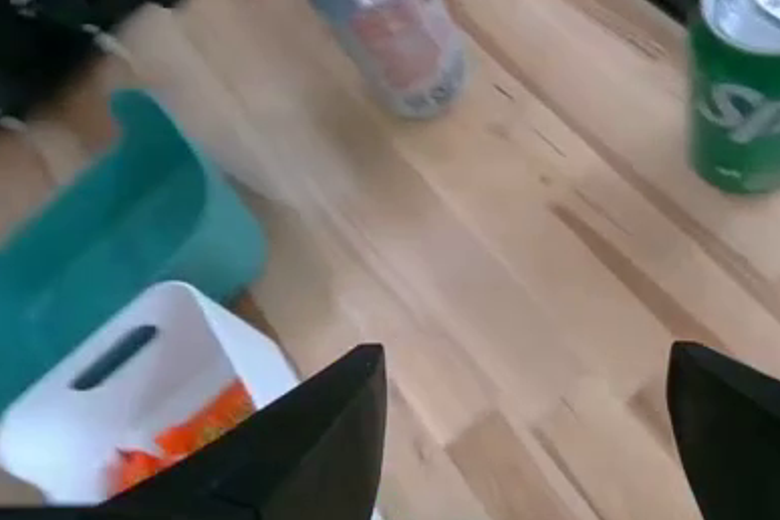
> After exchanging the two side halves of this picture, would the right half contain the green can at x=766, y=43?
no
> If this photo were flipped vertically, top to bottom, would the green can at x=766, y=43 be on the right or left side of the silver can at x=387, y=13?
right
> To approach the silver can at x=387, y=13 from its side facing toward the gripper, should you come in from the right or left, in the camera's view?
right
